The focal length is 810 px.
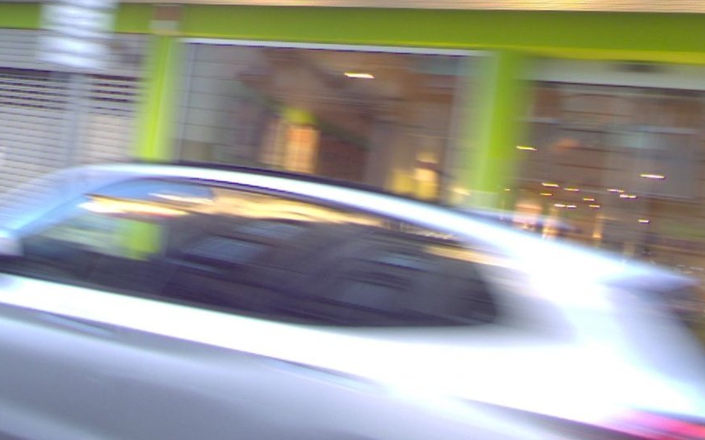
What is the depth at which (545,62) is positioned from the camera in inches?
298

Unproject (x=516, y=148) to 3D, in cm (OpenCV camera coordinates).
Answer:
(141, -61, 752)

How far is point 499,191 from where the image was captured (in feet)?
24.2

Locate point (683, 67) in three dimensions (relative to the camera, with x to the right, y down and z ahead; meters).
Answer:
(2.64, -1.22, 7.17)

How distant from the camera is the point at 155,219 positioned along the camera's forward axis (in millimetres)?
4612

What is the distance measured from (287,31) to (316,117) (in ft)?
12.1

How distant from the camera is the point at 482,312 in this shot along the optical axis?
119 inches

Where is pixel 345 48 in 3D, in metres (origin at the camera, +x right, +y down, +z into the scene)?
(-0.08, -1.60, 7.85)

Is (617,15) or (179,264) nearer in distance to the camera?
(179,264)

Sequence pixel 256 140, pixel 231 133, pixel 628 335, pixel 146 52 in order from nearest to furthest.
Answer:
1. pixel 628 335
2. pixel 146 52
3. pixel 231 133
4. pixel 256 140

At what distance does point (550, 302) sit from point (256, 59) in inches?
295

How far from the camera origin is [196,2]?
26.9 feet

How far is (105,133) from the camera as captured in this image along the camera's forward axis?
883 centimetres

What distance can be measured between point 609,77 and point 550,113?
167 inches

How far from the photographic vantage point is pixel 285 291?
4.42 m

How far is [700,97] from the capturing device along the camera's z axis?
7.73m

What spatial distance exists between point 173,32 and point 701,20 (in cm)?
489

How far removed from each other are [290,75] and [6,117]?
3723 millimetres

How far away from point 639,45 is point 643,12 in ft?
0.83

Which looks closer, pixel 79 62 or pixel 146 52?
pixel 79 62

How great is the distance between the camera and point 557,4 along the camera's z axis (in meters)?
7.00

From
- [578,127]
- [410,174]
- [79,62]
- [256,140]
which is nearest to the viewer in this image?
[79,62]

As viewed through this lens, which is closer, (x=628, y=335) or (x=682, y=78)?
(x=628, y=335)
